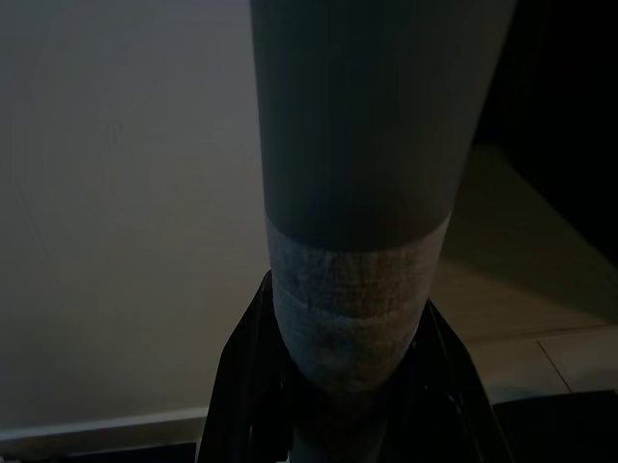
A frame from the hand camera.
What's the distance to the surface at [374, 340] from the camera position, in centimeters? 6.0 cm
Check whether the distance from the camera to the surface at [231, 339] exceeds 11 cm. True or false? false
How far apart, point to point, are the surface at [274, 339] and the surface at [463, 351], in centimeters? 3.3 cm
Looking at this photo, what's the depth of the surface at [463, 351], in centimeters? 6.9 cm
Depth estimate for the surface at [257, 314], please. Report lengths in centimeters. 7.3 cm
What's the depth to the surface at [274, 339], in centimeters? 6.8 cm
